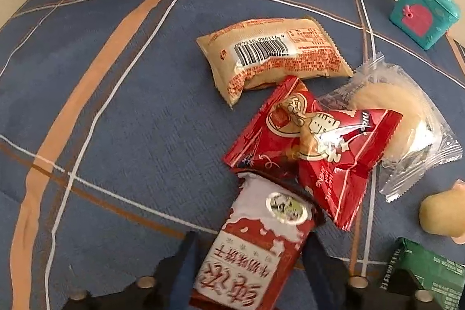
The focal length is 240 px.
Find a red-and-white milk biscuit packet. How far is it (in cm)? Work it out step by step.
Location: (250, 255)
Endpoints: (220, 231), (295, 262)
Apparent span = sqrt((295 - 220)^2 + (262 - 231)^2) = 81 px
Physical span: about 3.8 cm
Depth = focal length * physical span / apparent span = 240 * 3.8 / 81 = 11.3 cm
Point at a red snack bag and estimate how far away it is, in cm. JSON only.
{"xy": [312, 147], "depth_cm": 10.2}
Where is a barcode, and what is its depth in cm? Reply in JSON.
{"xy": [272, 51], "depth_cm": 12.6}
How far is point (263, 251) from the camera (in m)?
0.10
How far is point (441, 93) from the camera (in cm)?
18.4
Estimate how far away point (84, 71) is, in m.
0.15
